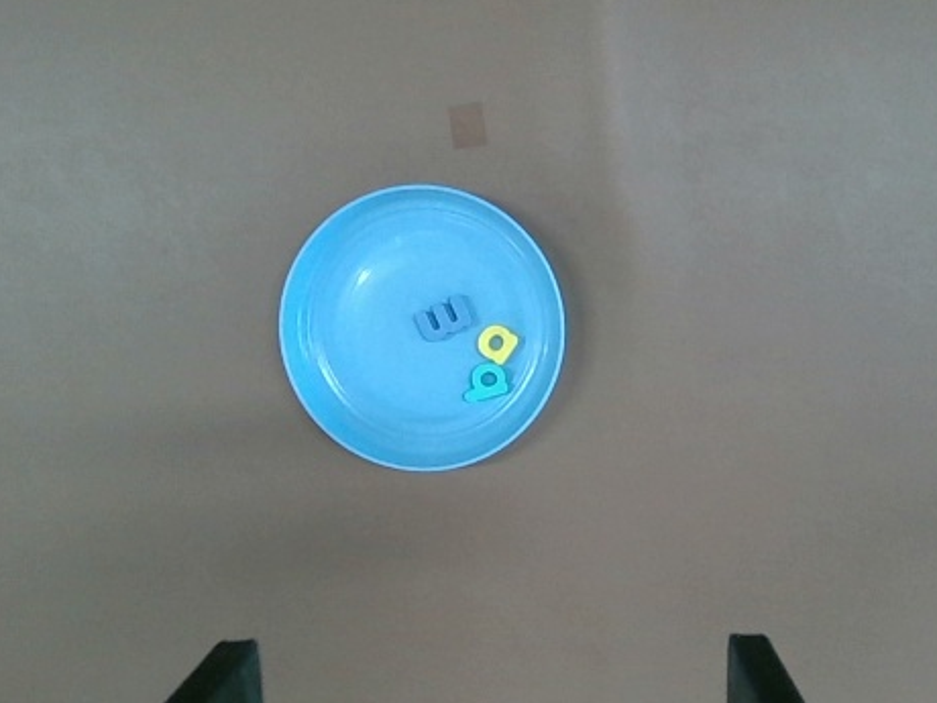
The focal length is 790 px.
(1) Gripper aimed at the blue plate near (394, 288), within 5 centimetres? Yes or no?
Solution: no
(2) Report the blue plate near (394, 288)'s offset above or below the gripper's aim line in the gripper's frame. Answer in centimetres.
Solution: 7.3 centimetres up
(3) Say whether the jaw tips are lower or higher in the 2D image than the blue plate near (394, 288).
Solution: lower
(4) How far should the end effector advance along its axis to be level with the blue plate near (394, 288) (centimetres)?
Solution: 40.6 centimetres
